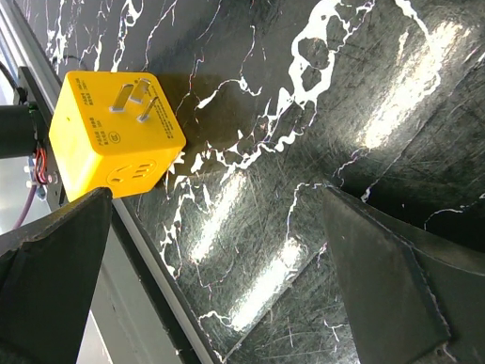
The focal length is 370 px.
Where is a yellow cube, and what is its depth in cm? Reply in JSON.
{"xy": [117, 136], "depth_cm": 20.1}
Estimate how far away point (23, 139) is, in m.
0.42
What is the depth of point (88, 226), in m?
0.12
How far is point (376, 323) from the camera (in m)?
0.10
